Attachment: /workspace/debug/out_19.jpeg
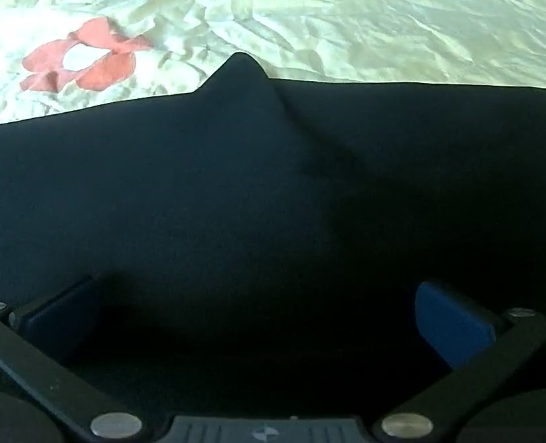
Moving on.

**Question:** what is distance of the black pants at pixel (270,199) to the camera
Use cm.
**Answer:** 16.5 cm.

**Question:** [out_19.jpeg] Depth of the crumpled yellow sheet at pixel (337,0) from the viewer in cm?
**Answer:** 32.0 cm.

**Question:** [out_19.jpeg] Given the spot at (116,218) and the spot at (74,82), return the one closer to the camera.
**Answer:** The spot at (116,218).

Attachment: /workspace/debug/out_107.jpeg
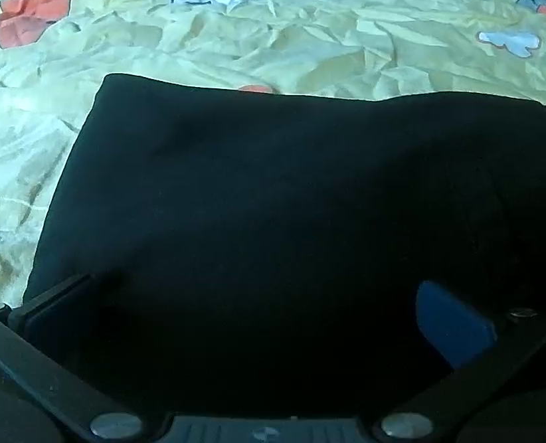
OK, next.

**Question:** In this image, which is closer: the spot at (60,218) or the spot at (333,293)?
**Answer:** The spot at (333,293).

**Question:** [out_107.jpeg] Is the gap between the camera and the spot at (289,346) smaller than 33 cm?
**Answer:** Yes.

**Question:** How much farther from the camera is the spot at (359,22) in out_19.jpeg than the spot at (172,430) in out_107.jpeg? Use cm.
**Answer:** 22.9 cm.

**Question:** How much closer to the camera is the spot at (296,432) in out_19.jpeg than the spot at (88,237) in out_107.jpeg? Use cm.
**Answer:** 9.3 cm.

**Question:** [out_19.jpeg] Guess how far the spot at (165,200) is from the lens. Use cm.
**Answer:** 16.6 cm.

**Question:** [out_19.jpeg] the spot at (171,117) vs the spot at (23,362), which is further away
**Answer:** The spot at (171,117).

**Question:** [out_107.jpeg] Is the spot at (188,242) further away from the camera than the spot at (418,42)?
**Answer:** No.

